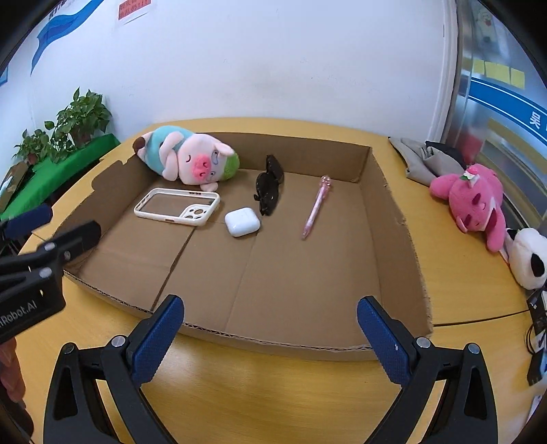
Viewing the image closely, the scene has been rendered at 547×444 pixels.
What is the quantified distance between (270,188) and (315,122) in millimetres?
602

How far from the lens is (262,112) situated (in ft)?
2.493

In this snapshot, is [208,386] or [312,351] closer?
[312,351]

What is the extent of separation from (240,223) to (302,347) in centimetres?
19.2

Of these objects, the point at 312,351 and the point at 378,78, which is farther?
the point at 378,78

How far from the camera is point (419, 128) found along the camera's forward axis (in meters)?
0.646

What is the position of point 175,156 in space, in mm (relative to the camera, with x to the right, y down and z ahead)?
(-161, -133, 312)

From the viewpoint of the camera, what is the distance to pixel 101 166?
19.63 inches

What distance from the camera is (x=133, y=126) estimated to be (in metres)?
0.844

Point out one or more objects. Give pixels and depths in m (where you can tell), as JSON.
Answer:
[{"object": "black-and-white panda plush", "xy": [528, 260]}, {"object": "pink pen", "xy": [316, 205], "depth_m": 0.318}, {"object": "white earbud case", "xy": [242, 222], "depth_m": 0.278}, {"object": "bright pink plush toy", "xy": [475, 202]}]

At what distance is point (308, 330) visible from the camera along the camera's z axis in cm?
19.3

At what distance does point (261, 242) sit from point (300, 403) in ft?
0.652

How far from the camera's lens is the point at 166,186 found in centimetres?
36.9

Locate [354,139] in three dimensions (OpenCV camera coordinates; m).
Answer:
(0.284, -0.324, 0.619)

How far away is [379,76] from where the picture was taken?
549 mm

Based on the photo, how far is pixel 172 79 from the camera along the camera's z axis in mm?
668

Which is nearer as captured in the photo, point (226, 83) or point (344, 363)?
point (344, 363)

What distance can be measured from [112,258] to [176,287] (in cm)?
12.9
